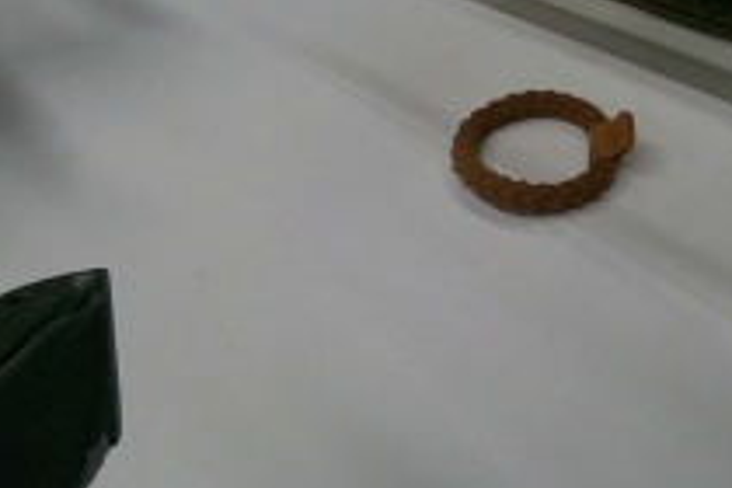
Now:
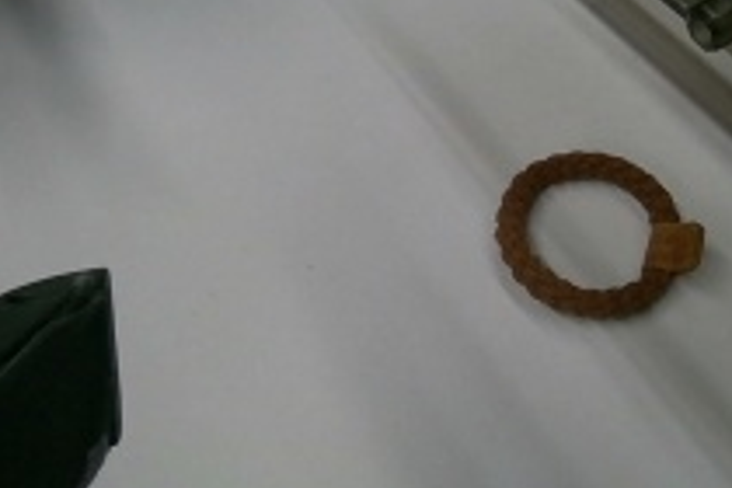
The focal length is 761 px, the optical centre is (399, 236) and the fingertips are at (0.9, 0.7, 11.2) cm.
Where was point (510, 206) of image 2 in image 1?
[462, 142]
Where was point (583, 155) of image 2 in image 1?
[517, 96]
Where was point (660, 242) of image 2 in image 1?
[598, 139]
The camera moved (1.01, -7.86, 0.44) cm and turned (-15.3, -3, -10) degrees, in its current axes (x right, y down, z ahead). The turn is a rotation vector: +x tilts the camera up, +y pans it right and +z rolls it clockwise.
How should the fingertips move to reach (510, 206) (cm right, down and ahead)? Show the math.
Same point in image 1: (462, 142)
Lens distortion: small
Without the rotation = (462, 142) rotated by (15.3, 3, 10) degrees = (544, -60)
Shift in y = -60 − 206 = -266 px
Pixels from centre = -60 − 236 = -296 px
Depth = (focal length × move down − pixels from centre × move ahead) ÷ shift = (761 × (-7.86) − (-296) × 0.44) ÷ (-266) = (-5981.46 − (-130.24)) ÷ (-266) = -5851.22 ÷ (-266) = 22.0 cm
Right of the camera = (x − centre x) × depth ÷ focal length = (510 − 399) × 22.0 ÷ 761 = 3.2 cm
Down from the camera = (y − centre y) × depth ÷ focal length = (206 − 236) × 22.0 ÷ 761 = -0.9 cm
Offset = (right, down, depth) − fingertips = (3.2, -0.9, 22.0) − (0.9, 0.7, 11.2) = (2.3, -1.6, 10.8) cm
Between the fingers? no
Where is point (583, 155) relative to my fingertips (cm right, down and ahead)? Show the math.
Same point in image 1: (517, 96)
Lens distortion: small
Without the rotation = (517, 96) rotated by (15.3, 3, 10) degrees = (614, -103)
Shift in y = -103 − 155 = -258 px
Pixels from centre = -103 − 236 = -339 px
Depth = (focal length × move down − pixels from centre × move ahead) ÷ shift = (761 × (-7.86) − (-339) × 0.44) ÷ (-258) = (-5981.46 − (-149.16)) ÷ (-258) = -5832.3 ÷ (-258) = 22.6 cm
Right of the camera = (x − centre x) × depth ÷ focal length = (583 − 399) × 22.6 ÷ 761 = 5.5 cm
Down from the camera = (y − centre y) × depth ÷ focal length = (155 − 236) × 22.6 ÷ 761 = -2.4 cm
Offset = (right, down, depth) − fingertips = (5.5, -2.4, 22.6) − (0.9, 0.7, 11.2) = (4.6, -3.1, 11.4) cm
Between the fingers? no
